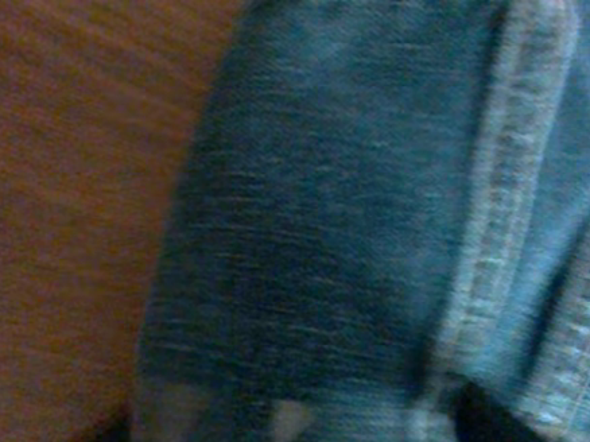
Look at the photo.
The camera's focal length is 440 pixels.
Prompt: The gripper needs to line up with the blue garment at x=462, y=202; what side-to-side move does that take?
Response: 4 centimeters right

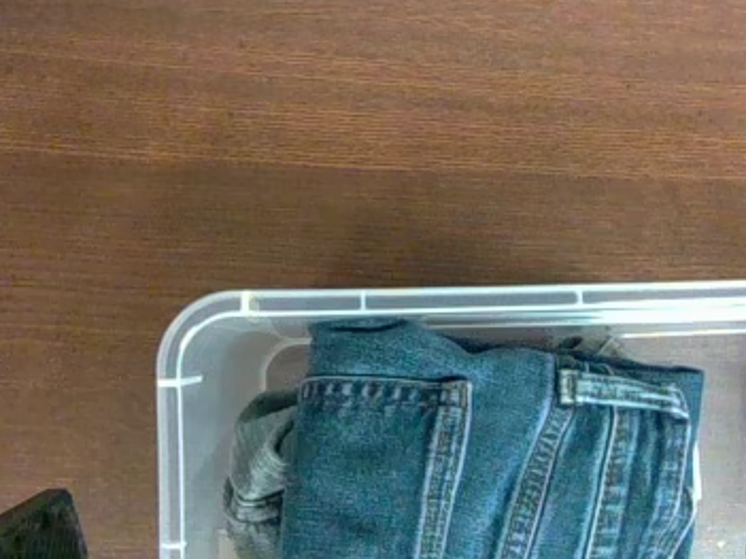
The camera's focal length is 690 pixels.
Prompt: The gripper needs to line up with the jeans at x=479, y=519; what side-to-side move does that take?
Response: 2 centimeters right

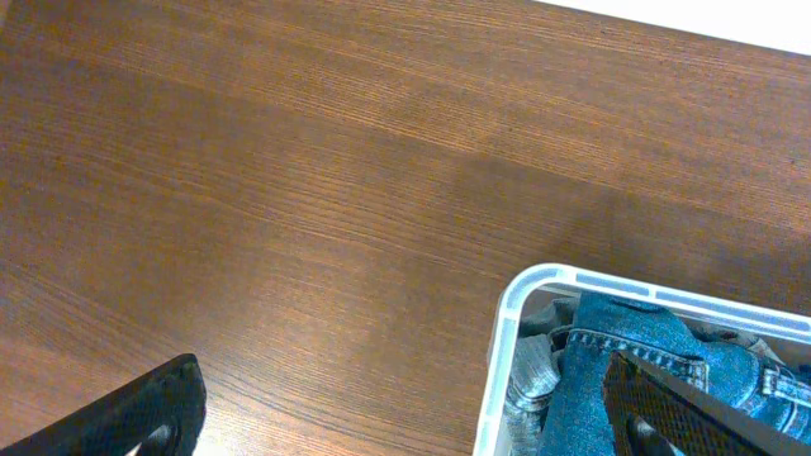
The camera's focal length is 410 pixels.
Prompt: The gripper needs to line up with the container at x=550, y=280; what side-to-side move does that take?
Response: 8 centimeters right

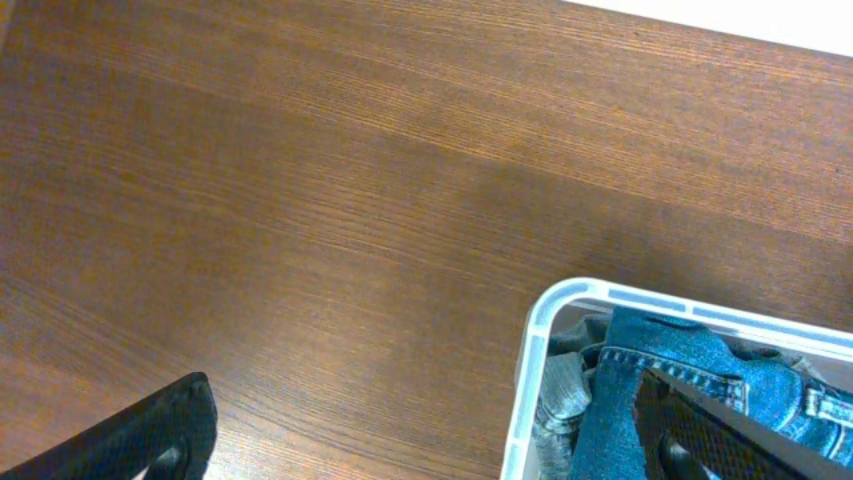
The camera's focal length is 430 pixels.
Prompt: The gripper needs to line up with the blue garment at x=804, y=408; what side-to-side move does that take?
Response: 20 centimeters right

